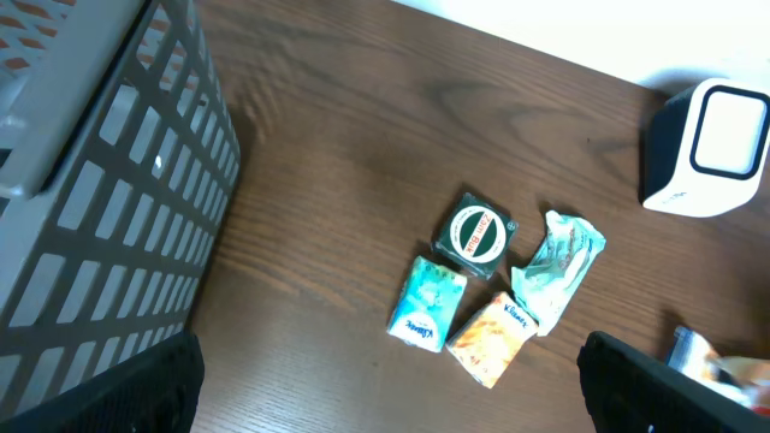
wrist-cam end effector alignment to the grey basket near column 122, row 150: Left by 0.11 meters and up by 0.03 meters.
the soft green-and-white packet near column 544, row 283 sideways distance from gripper: Right by 0.15 meters.
remaining stroke from the fingertips to the grey basket near column 122, row 150: 0.09 meters.
gripper advance to level with the soft green-and-white packet near column 544, row 283: 0.23 meters.
